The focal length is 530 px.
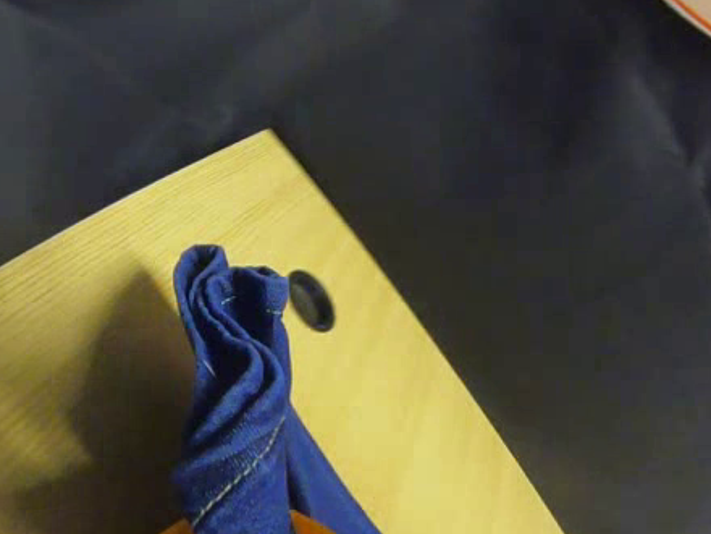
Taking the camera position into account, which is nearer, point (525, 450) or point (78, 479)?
point (78, 479)

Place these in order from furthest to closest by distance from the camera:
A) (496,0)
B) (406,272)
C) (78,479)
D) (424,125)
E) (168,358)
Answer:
(406,272) > (424,125) > (496,0) > (168,358) > (78,479)

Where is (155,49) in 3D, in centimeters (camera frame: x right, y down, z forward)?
(-18.6, -25.0, 44.4)

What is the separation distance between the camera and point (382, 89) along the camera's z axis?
0.451 m

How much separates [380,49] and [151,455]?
406 mm

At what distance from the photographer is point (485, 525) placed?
505 millimetres

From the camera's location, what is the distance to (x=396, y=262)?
0.551 meters

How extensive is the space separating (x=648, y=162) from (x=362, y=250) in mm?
315

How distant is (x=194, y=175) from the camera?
40.3cm

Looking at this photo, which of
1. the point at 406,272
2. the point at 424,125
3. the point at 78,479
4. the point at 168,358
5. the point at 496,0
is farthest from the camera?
the point at 406,272

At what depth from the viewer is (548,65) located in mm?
391

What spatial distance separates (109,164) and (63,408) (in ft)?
1.330

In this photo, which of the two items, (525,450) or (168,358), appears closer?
(168,358)

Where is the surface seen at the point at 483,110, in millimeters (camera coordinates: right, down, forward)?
(118, -156, 432)

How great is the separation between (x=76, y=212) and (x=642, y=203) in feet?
2.009

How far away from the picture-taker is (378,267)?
57.1 cm

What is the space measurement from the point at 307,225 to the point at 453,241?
0.146 meters

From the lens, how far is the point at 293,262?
1.476ft

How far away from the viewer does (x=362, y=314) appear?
0.501 metres

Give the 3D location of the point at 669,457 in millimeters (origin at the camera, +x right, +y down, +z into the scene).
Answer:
(425, 262, 543)

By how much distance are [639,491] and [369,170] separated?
24.17 inches

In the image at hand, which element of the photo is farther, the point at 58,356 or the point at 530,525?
the point at 530,525

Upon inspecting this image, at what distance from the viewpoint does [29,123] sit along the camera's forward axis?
0.461 m
